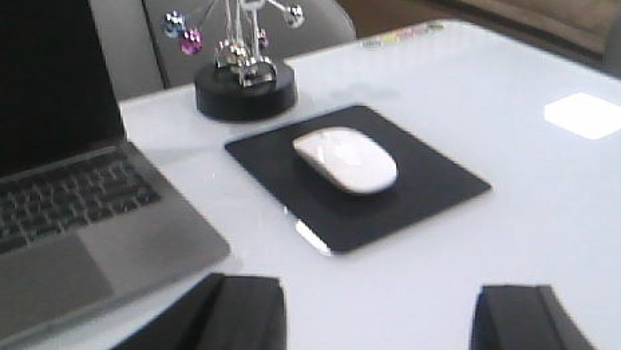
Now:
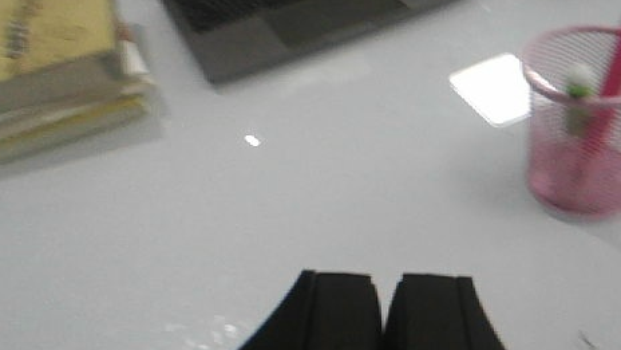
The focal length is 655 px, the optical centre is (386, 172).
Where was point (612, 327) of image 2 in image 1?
out of view
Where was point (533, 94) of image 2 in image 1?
out of view
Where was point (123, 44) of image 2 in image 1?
out of view
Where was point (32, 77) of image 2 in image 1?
out of view
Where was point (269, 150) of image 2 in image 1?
out of view
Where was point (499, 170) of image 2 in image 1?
out of view
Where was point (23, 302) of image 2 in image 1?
out of view
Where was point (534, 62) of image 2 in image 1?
out of view
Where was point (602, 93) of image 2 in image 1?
out of view
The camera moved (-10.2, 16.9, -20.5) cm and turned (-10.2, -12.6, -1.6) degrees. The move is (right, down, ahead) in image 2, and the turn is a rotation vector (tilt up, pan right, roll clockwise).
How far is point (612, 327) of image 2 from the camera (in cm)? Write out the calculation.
Same point in image 1: out of view, so can't triangulate
Depth by eye ≈ 38.6 cm
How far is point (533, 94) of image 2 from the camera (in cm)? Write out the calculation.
Same point in image 1: out of view, so can't triangulate
Depth by eye ≈ 41.5 cm
